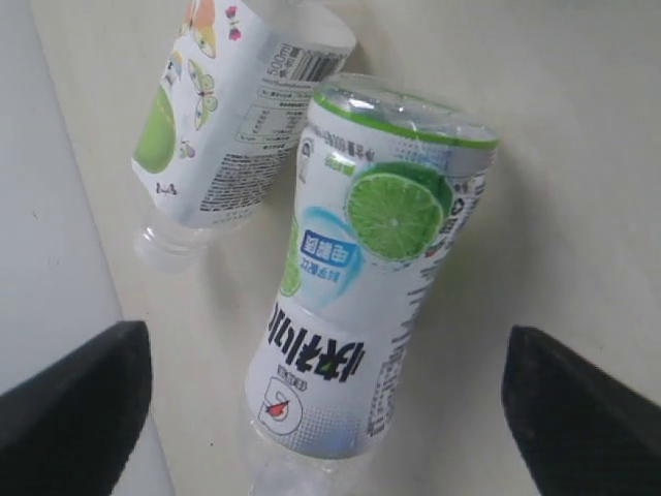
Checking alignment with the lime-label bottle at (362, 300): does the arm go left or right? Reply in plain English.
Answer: In the photo, the lime-label bottle at (362, 300) is found to the right of the gripper.
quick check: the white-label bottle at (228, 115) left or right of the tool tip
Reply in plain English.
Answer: Relative to the gripper, the white-label bottle at (228, 115) is on the left.
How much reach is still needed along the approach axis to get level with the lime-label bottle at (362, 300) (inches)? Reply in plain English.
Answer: The forward distance from the fingertips along the gripper's pointing direction to the lime-label bottle at (362, 300) is 2.3 inches.
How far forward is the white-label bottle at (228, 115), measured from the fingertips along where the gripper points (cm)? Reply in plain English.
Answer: The along-axis distance from the fingertips to the white-label bottle at (228, 115) works out to 11.6 centimetres.
